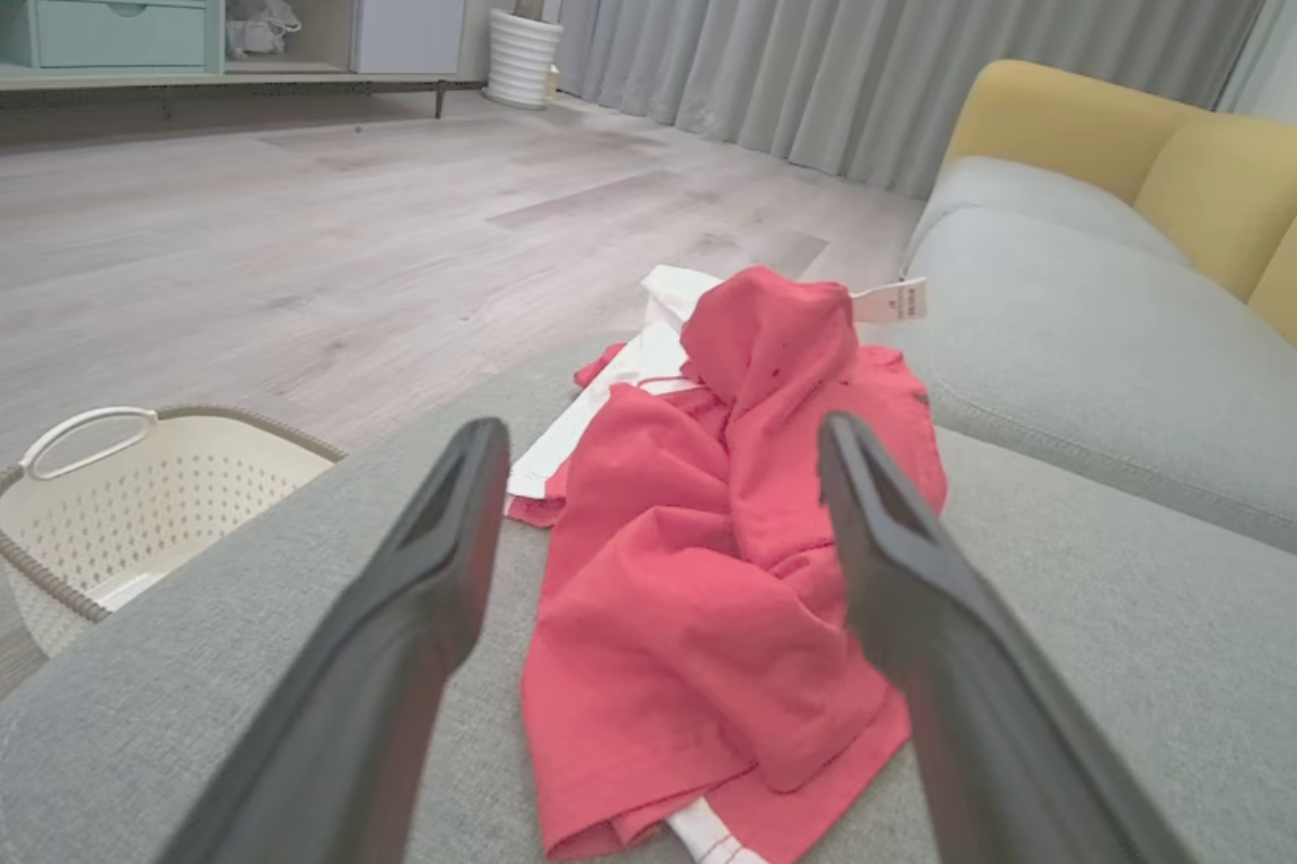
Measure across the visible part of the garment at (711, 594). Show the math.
Real size ≈ 19.3 cm
Edges: (674, 831), (764, 266)
Apparent size = √((764 - 674)² + (831 - 266)²) = 572 px
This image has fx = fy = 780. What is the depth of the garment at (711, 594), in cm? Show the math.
Distance = focal length × real size / apparent size = 780 × 19.3 / 572 = 26.3 cm
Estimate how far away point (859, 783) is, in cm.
24.3
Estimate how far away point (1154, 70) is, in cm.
319.9
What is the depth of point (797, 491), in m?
0.279
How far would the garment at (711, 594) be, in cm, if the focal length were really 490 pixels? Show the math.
Distance = focal length × real size / apparent size = 490 × 19.3 / 572 = 16.5 cm
